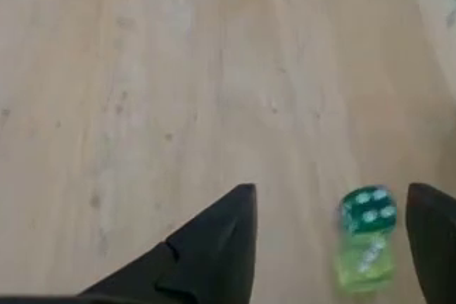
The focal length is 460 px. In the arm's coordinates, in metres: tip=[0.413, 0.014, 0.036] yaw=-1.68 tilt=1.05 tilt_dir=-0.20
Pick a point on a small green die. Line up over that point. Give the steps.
Small green die: pixel (366, 206)
Going straight down, the gripper lands at: (304, 262)
Offset right in the picture ≈ 0.018 m
Offset up in the picture ≈ 0.014 m
Picture right, in the arm's axes = (cos(yaw), sin(yaw)) = (cos(-1.68), sin(-1.68)) = (-0.109, -0.994)
Picture up, in the arm's axes = (-sin(yaw), cos(yaw)) = (0.994, -0.109)
Move = offset right × picture right + offset up × picture up = 0.018 × (-0.109, -0.994) + 0.014 × (0.994, -0.109) = (0.012, -0.019) m
New position = tip + move = (0.413, 0.014) + (0.012, -0.019) = (0.425, -0.005) m
Distance to move = √(0.012² + (-0.019)²) = 0.022 m
Lined up to begin with (within 0.02 m)? 0.022 ≥ 0.02, so no
